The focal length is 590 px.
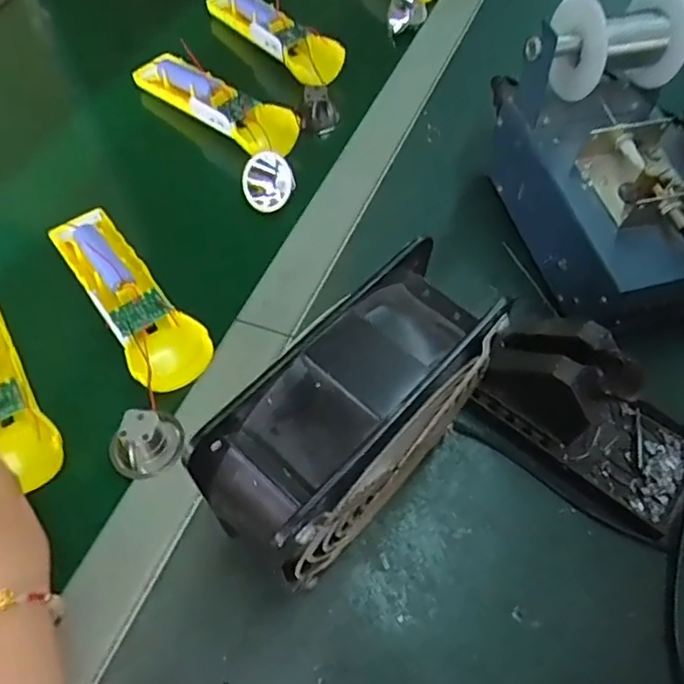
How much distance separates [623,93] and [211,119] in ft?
0.960

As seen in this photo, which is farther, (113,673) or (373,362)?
(113,673)

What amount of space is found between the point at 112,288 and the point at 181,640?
0.705 feet

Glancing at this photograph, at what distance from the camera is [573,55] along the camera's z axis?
34.8 centimetres

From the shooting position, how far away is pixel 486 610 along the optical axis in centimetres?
32.3

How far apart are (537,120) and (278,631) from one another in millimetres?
338

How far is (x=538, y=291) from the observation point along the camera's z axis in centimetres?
41.7

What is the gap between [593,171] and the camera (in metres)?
0.359

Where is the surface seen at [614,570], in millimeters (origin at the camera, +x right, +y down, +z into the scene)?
(155, 130, 335)

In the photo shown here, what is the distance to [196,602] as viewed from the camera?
32.0 centimetres

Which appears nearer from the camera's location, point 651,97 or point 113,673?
point 113,673

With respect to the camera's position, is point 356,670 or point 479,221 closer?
point 356,670

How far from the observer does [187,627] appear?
1.031ft

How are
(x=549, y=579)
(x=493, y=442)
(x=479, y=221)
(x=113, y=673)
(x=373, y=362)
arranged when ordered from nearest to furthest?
(x=373, y=362), (x=113, y=673), (x=549, y=579), (x=493, y=442), (x=479, y=221)

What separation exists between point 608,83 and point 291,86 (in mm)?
248

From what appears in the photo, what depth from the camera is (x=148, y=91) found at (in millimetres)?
488

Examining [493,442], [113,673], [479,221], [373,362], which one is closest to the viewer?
[373,362]

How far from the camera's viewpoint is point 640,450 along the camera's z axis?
36.1 cm

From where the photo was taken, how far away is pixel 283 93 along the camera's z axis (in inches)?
20.31

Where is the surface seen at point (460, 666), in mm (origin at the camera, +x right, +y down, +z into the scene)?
(63, 171, 311)

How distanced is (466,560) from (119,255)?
0.295m

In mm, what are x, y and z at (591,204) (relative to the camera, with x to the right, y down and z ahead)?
(153, -84, 361)

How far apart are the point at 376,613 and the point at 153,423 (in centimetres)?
16.4
